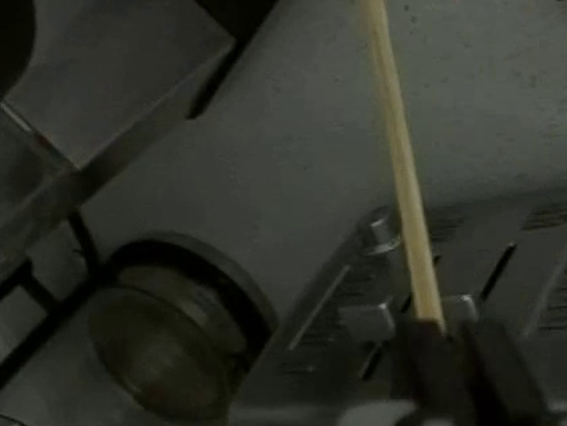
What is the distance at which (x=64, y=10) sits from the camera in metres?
0.55

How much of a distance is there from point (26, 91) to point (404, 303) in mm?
226

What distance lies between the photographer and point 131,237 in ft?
2.64

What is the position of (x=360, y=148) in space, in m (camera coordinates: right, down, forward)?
(0.049, -0.041, 0.634)

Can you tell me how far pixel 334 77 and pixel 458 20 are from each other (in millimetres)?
93

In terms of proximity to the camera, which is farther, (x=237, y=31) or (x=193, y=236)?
(x=193, y=236)

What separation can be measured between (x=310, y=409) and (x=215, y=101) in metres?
0.26

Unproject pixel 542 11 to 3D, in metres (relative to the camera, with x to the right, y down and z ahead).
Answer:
(0.135, -0.104, 0.524)

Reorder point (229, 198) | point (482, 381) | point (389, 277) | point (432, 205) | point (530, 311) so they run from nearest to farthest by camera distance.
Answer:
1. point (482, 381)
2. point (530, 311)
3. point (389, 277)
4. point (432, 205)
5. point (229, 198)

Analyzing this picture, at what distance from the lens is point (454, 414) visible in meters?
0.13

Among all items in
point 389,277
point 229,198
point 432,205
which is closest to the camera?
point 389,277

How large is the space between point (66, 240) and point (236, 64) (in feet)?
0.79

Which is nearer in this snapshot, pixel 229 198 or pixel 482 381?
pixel 482 381

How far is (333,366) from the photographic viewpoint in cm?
50.9

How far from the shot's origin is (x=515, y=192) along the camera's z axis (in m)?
0.59

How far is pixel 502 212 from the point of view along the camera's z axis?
0.56 metres

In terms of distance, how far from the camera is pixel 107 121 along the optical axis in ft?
1.70

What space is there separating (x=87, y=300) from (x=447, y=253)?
32.4cm

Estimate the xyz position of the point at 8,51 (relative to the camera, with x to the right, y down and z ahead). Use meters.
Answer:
(-0.102, -0.059, 0.367)

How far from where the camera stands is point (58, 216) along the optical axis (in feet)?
1.79

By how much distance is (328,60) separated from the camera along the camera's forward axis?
0.61 m

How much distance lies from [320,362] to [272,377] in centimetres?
3.1

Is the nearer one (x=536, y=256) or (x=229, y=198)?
(x=536, y=256)
